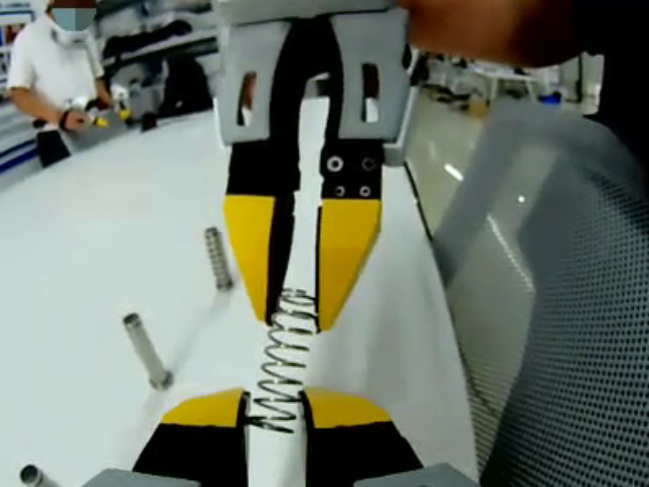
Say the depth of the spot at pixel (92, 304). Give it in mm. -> The spot at pixel (92, 304) sits about 274 mm away.
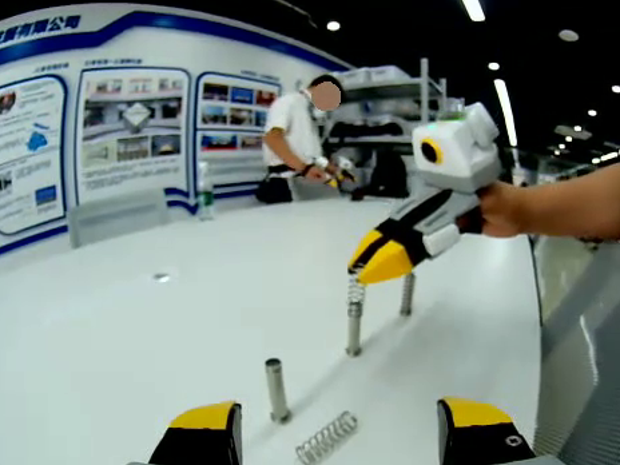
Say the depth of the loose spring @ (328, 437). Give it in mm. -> The loose spring @ (328, 437) sits about 160 mm away.
